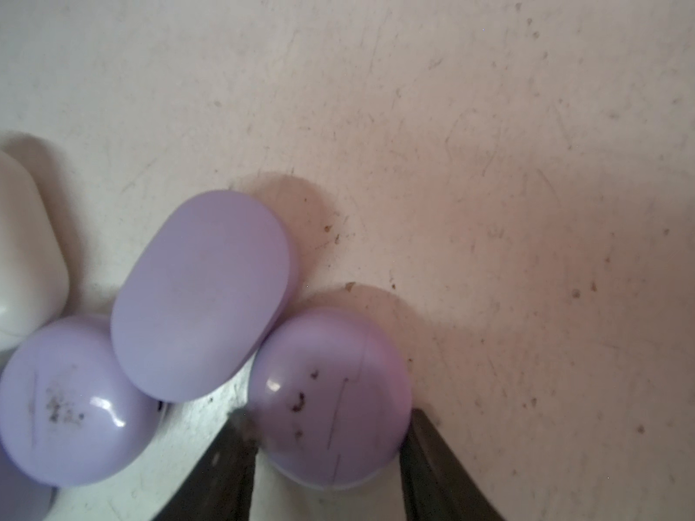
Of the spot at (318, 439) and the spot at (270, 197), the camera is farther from the spot at (270, 197).
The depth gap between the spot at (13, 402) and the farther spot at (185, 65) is 2.2 centimetres.
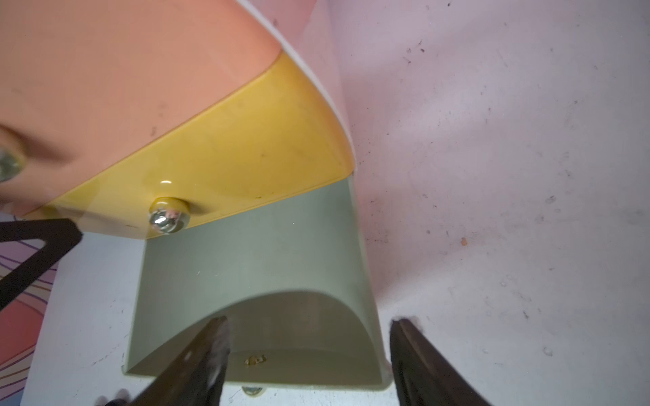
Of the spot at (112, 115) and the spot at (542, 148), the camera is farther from the spot at (542, 148).
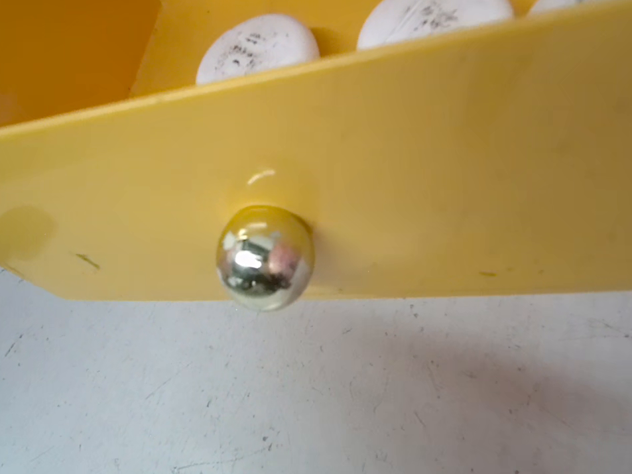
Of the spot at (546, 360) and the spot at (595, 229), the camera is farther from the spot at (546, 360).
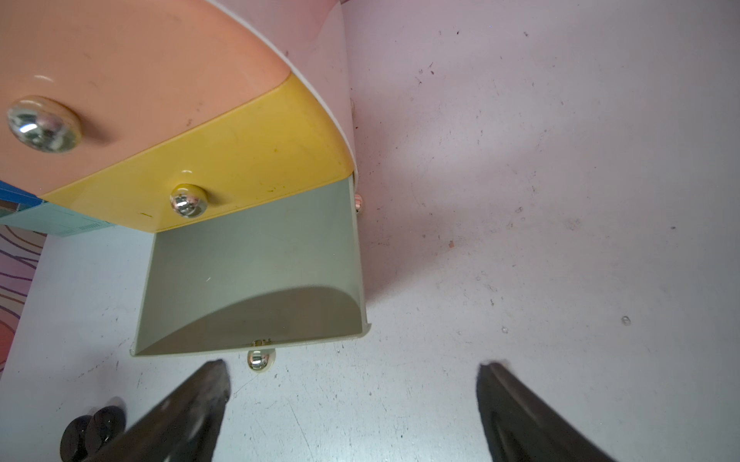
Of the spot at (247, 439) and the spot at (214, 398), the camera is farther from the spot at (247, 439).
